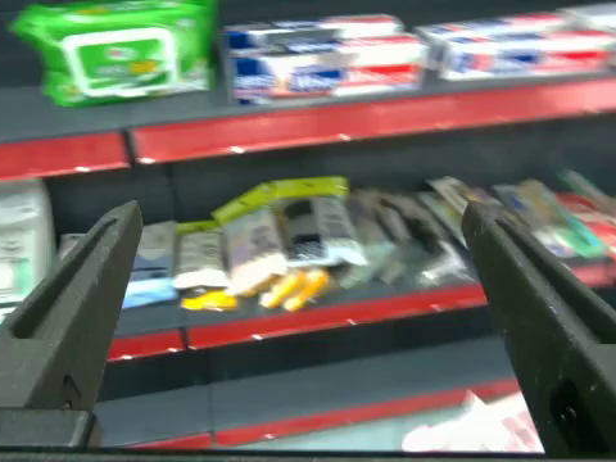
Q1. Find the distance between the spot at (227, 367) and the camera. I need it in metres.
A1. 1.105 metres or so.

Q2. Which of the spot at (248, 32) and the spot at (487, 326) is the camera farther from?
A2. It's the spot at (487, 326).

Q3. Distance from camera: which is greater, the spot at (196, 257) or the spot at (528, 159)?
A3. The farther one is the spot at (528, 159).

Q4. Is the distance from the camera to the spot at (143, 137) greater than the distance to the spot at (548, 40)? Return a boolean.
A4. False

